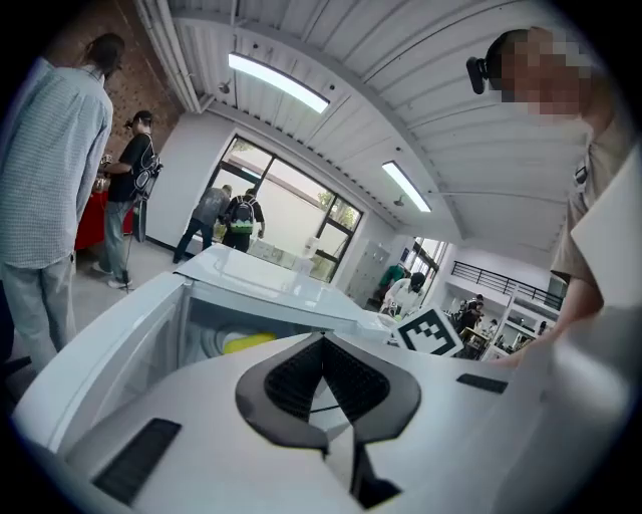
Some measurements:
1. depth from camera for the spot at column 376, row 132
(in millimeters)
1626 millimeters
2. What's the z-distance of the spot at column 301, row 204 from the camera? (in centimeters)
337 centimeters
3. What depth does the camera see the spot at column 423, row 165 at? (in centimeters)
157 centimeters
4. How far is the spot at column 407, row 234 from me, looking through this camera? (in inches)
153 inches
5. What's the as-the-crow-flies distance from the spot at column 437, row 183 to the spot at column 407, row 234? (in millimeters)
2259 millimeters
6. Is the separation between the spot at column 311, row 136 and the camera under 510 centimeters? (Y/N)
Y
